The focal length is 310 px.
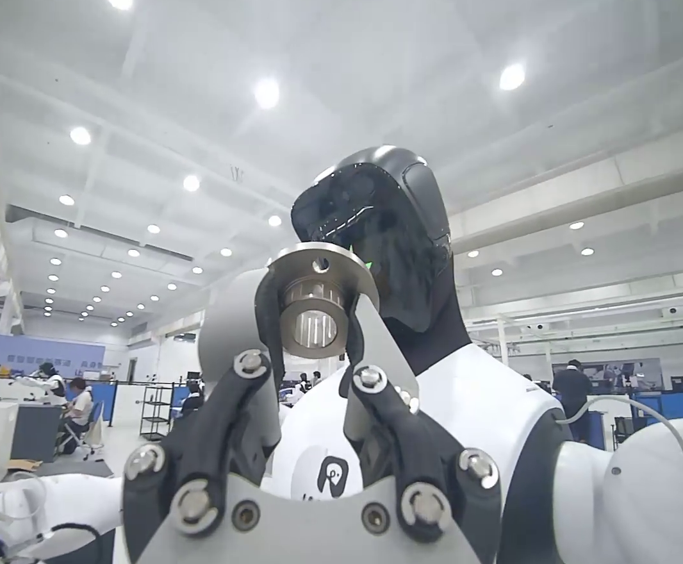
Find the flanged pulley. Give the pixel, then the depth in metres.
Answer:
[314,310], 0.126 metres

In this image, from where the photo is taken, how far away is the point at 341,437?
28.0 centimetres

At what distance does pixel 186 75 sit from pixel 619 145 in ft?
18.163

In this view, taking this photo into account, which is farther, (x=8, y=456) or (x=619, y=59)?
(x=619, y=59)

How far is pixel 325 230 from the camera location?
37.3 cm

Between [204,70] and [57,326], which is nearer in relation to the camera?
[204,70]

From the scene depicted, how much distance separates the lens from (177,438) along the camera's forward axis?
0.233ft

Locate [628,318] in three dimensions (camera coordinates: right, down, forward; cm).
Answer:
(520.9, 66.0, 571.5)

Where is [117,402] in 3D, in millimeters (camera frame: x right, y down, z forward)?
(-4108, 2196, 5018)

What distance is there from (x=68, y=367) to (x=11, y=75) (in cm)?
504.2

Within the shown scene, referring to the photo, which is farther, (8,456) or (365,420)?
(8,456)

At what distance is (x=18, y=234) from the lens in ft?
17.631

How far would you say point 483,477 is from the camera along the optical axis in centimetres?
7.0

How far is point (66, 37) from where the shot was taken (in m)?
2.928

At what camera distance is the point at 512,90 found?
3.737 metres

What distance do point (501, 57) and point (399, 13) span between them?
1.208 metres

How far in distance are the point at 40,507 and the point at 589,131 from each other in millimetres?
5635

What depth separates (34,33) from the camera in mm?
2839
